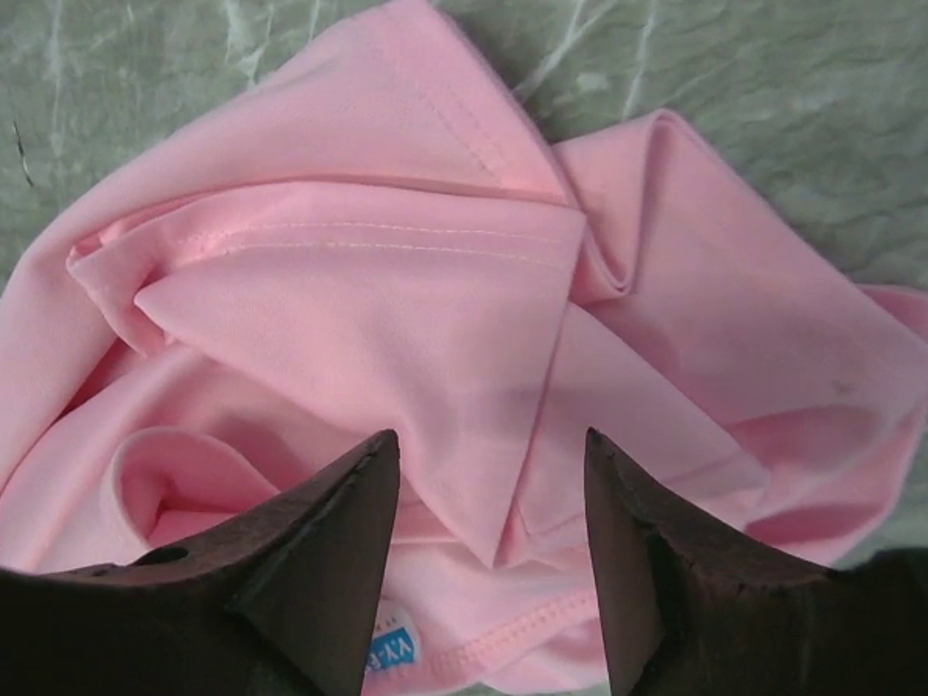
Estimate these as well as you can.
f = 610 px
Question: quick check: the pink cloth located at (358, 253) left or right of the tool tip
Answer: Left.

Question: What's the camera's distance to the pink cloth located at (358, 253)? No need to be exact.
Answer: 7 inches.

